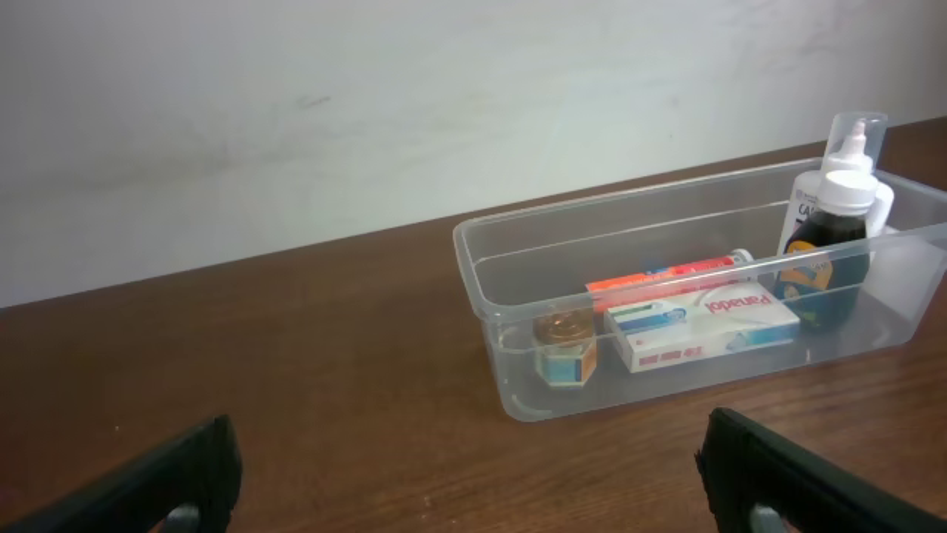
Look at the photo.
Please report the distance between the lens and the box seen at (721, 320). Answer in a sentence. The distance from the camera to the box seen at (721, 320) is 30.2 cm.
tool tip to the white bottle seen at (847, 160), distance please
Answer in a sentence. The white bottle seen at (847, 160) sits 36.2 cm from the gripper's fingertips.
What's the lateral misalignment of the box seen at (721, 320) relative to the jaws? Answer in a sentence. The TCP must translate sideways to align with the box seen at (721, 320), by 15.5 cm to the right.
how far till the fingertips are even with the small dark bottle seen at (820, 286)
Answer in a sentence. For the fingertips to be even with the small dark bottle seen at (820, 286), the arm must advance 19.4 cm.
The small dark bottle seen at (820, 286) sideways from the fingers: how far? Answer in a sentence. Seen from the wrist camera, the small dark bottle seen at (820, 286) is offset from the fingertips by 21.7 cm to the right.
